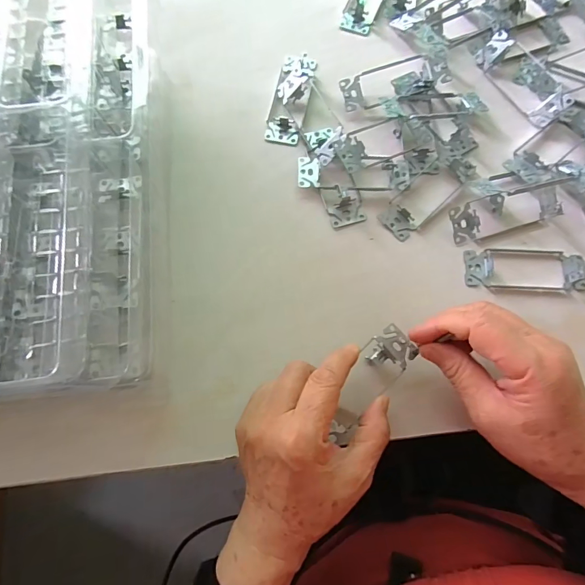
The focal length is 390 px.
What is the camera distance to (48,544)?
102.3 cm

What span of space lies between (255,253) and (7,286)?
183mm

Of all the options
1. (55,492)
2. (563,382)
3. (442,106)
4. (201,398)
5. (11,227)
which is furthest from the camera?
(55,492)

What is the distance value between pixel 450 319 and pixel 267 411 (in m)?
0.142

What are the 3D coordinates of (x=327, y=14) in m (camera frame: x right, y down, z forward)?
(0.038, -0.305, 0.433)

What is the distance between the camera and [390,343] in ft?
1.022

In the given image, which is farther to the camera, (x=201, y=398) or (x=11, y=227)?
(x=201, y=398)

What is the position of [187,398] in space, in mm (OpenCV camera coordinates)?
(-86, 88, 322)

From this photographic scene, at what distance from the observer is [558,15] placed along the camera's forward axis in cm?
43.3

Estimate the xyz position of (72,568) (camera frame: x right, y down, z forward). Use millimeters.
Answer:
(-598, 753, 1056)

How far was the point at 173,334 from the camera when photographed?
331 millimetres

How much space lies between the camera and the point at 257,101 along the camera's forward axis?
40.4cm

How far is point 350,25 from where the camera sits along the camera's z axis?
1.403 ft

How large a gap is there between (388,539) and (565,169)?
14.75 inches

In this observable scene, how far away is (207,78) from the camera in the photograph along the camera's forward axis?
41.1 centimetres

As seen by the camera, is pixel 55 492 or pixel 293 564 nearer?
pixel 293 564

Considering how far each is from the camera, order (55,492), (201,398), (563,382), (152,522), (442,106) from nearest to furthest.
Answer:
(563,382), (201,398), (442,106), (152,522), (55,492)

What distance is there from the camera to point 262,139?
0.389 m

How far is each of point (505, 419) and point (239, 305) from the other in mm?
218

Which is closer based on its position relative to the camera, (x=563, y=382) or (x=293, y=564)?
(x=563, y=382)

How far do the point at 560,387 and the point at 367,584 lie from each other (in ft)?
0.714

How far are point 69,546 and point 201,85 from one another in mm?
1228

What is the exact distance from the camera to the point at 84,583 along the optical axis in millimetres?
1066
